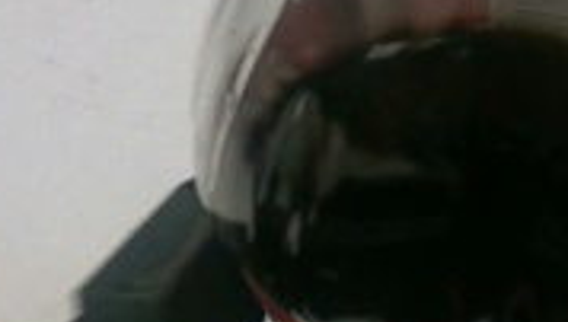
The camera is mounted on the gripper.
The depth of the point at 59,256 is 20.1 cm.
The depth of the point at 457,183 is 6.4 cm.
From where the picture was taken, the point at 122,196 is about 20.9 cm away.
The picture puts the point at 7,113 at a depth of 24.2 cm.
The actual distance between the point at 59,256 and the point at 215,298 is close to 12.7 cm.
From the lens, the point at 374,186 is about 6.7 cm away.
